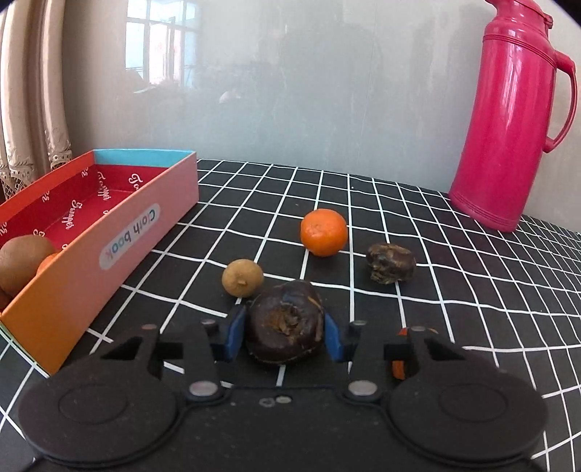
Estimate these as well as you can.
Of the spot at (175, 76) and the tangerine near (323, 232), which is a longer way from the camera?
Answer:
Ranking the spot at (175, 76) and the tangerine near (323, 232) by depth, the farther comes out as the spot at (175, 76).
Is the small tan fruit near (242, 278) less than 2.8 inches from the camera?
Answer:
no
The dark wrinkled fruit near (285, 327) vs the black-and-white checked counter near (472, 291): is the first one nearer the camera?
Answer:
yes
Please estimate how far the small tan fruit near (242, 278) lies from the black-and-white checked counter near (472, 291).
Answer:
As the crow flies, the small tan fruit near (242, 278) to the black-and-white checked counter near (472, 291) is 8.0 inches.
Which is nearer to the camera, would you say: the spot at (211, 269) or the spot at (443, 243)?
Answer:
Looking at the spot at (211, 269) and the spot at (443, 243), the camera sits closer to the spot at (211, 269).
